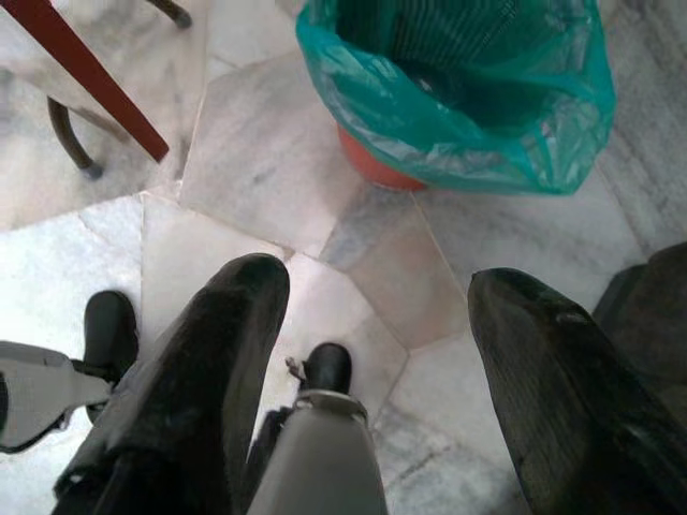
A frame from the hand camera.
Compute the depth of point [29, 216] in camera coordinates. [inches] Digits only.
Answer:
25.5
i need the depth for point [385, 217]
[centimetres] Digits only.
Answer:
65.9
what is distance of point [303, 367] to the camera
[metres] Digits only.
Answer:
0.630
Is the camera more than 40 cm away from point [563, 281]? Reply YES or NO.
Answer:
YES
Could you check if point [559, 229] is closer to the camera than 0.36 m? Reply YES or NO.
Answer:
NO
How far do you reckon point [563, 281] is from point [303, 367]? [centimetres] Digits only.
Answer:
41.9
